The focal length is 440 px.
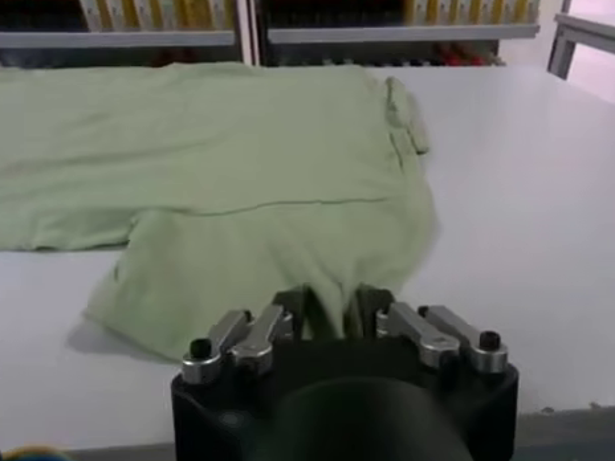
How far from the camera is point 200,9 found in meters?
1.382

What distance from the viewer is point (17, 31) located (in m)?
1.401

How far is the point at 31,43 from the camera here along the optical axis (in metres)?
1.390

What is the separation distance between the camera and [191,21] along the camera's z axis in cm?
140.2

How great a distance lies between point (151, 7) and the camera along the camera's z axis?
1366mm

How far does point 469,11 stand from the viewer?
135.7cm

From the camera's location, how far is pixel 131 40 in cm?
139.6

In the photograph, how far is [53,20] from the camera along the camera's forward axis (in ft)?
4.655

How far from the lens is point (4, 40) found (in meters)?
1.391
